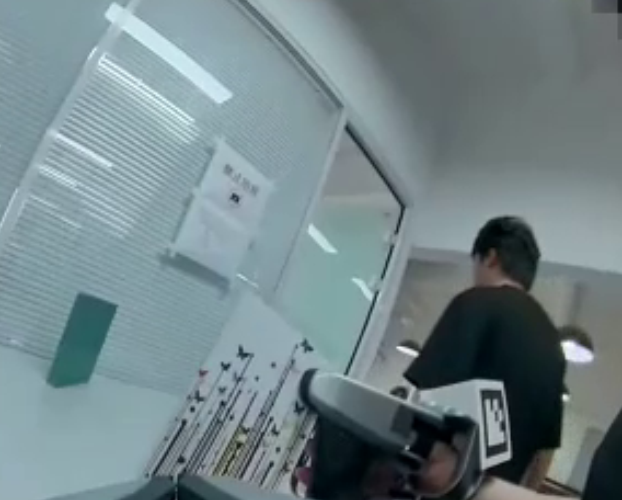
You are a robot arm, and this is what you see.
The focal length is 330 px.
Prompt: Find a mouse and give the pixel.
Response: I can't tell, because I don't see any mouse.

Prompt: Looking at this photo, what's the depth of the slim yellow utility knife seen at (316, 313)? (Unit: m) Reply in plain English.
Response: This image doesn't seem to have a slim yellow utility knife in it.

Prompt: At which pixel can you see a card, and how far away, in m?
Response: (239, 408), 0.175 m

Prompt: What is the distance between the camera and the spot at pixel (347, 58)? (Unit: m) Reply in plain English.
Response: The spot at pixel (347, 58) sits 1.924 m from the camera.

